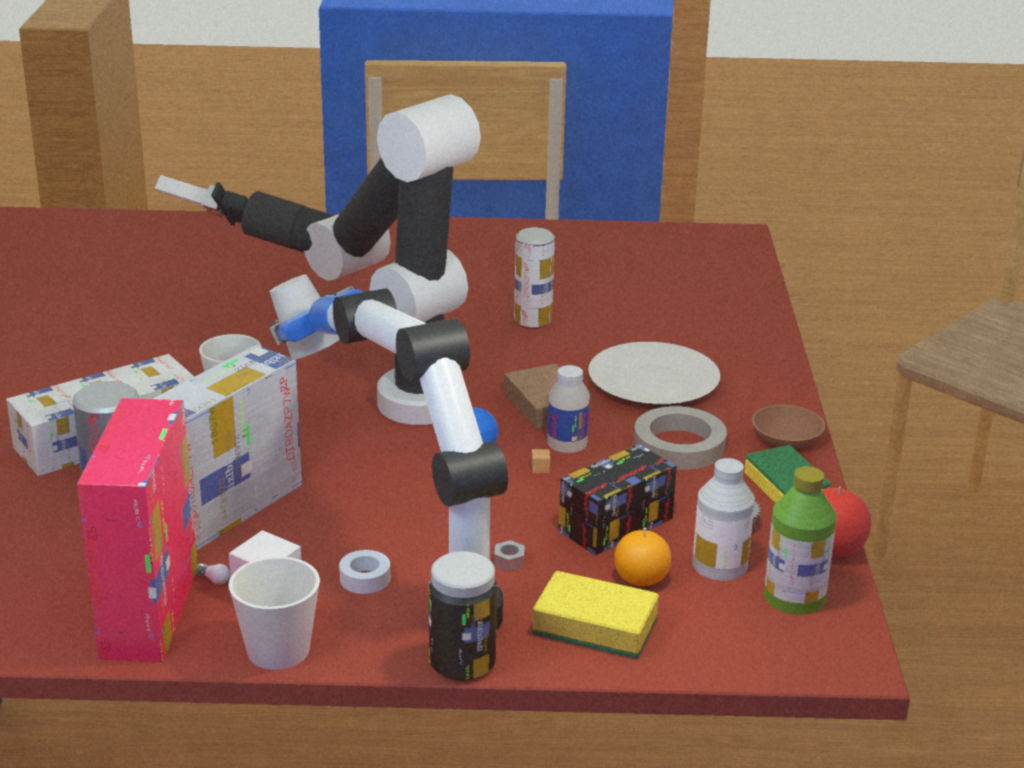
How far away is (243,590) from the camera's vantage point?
168.7cm

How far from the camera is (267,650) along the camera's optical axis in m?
1.66

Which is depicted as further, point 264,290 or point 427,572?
point 264,290

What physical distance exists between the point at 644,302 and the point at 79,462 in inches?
33.49

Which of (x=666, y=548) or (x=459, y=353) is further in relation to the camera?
(x=666, y=548)

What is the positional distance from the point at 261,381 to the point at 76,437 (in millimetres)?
282

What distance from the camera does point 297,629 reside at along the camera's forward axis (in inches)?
65.09

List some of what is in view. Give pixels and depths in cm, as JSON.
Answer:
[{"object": "bottle", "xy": [723, 523], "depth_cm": 179.0}, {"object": "box", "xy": [616, 498], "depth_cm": 184.6}]

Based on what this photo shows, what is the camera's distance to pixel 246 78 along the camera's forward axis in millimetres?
6051

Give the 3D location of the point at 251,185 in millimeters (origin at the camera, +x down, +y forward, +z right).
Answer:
(-608, 5154, -797)

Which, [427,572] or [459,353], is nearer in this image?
[459,353]

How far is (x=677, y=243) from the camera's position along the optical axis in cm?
262.1

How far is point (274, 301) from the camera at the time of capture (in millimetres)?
2077

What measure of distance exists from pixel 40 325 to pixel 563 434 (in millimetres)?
784

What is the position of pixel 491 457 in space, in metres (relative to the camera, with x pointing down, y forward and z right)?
(0.072, 1.650, -0.020)

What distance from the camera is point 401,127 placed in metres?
1.92

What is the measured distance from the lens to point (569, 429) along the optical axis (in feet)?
6.69

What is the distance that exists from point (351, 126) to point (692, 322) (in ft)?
5.46
